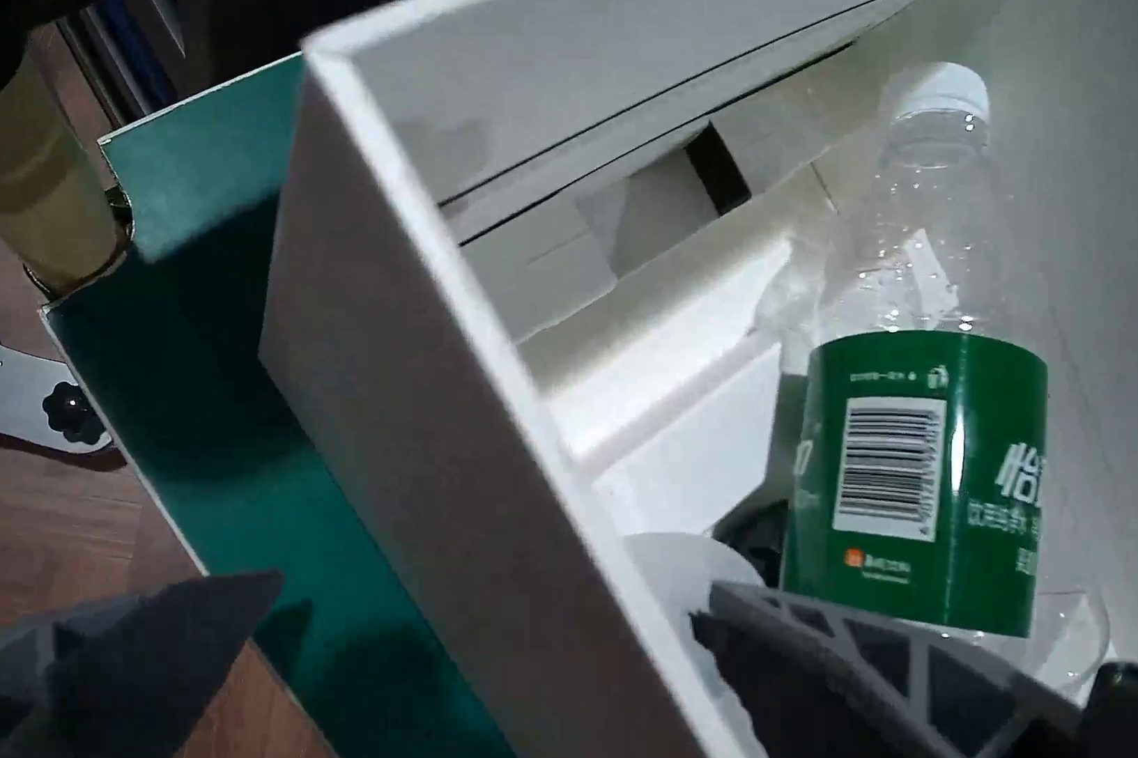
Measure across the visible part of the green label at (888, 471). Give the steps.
Real span ≈ 5.6 cm
Edge pixels: (795, 460), (1041, 491)
Span in pixels = √((1041 − 795)² + (491 − 460)²) = 248 px
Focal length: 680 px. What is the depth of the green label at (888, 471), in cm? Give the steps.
Distance from the camera = focal length × real span ÷ span in pixels = 680 × 5.6 ÷ 248 = 15.4 cm
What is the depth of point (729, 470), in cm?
18.6
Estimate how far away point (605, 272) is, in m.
0.17
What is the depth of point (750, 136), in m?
0.19
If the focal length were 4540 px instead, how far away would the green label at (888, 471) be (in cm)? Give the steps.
Distance from the camera = focal length × real span ÷ span in pixels = 4540 × 5.6 ÷ 248 = 102.5 cm
